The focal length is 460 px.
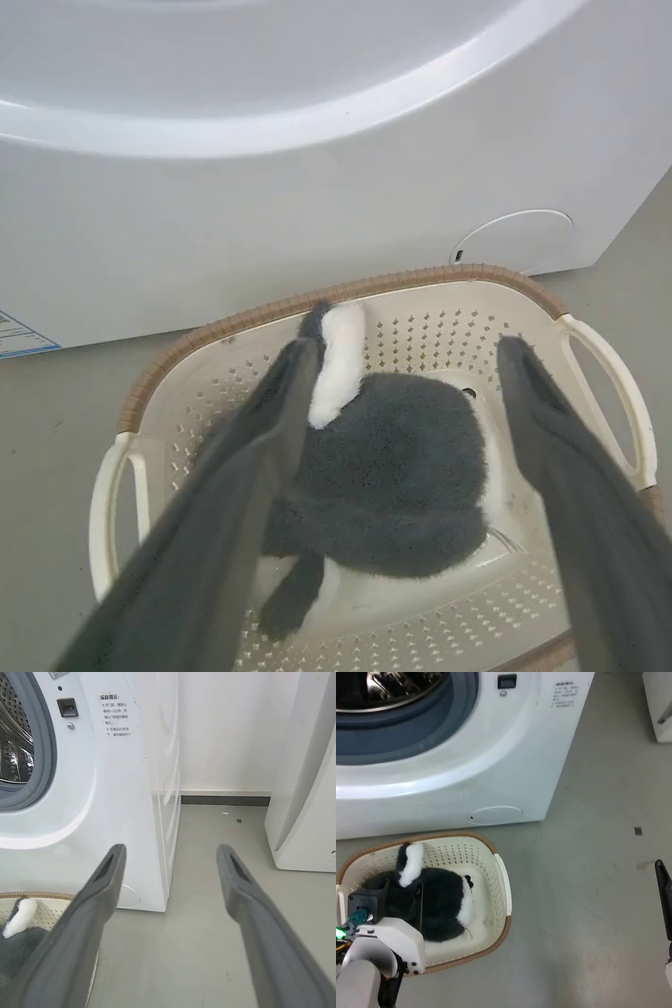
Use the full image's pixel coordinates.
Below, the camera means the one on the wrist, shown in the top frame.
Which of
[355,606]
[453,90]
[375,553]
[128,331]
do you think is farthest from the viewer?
[128,331]

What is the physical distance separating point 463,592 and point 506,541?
0.05 meters

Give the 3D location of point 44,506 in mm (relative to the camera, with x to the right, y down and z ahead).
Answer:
(-247, 147, 435)

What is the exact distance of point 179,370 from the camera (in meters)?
0.32

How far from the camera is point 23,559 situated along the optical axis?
419mm

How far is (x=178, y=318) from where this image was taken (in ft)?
1.43

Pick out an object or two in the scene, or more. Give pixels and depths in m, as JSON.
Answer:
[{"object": "basket", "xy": [421, 280], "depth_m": 0.316}, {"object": "toy", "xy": [393, 477], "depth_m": 0.293}]

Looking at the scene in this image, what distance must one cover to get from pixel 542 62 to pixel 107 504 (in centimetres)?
32.7

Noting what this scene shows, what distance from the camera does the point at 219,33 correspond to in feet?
0.75

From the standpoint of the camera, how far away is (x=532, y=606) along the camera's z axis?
0.896 ft

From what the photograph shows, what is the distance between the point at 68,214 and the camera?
30.3 cm

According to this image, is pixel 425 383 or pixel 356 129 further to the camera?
pixel 425 383

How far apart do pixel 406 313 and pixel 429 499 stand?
0.443 feet

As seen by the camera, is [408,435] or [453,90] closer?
[453,90]

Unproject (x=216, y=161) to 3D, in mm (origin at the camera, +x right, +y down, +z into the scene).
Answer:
(-67, -100, 273)

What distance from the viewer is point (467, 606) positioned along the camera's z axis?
32.9 centimetres

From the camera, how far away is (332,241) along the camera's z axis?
352 millimetres

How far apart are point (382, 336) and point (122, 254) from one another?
0.634ft
